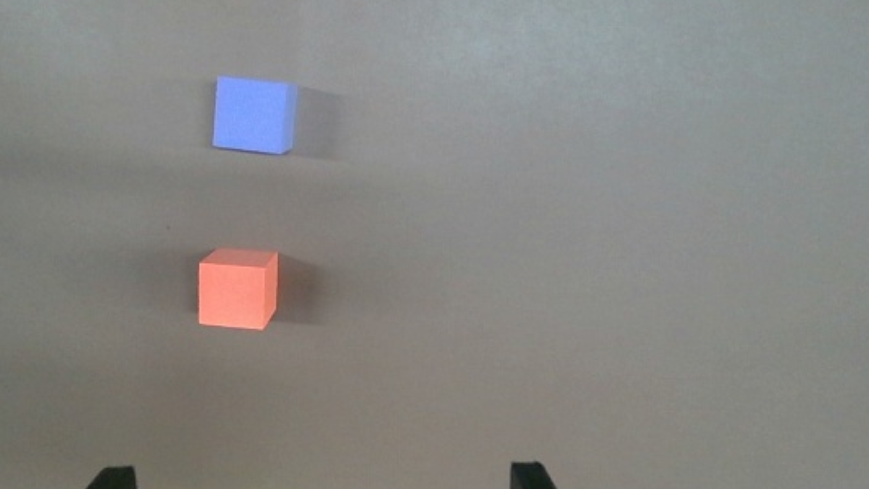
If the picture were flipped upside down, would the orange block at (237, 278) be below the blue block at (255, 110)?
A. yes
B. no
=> B.
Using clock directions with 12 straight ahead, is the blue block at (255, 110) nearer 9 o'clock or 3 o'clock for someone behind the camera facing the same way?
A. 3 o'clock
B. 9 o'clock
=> B.
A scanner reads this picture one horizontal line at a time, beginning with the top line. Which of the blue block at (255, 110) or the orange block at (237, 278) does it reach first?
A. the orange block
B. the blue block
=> B.
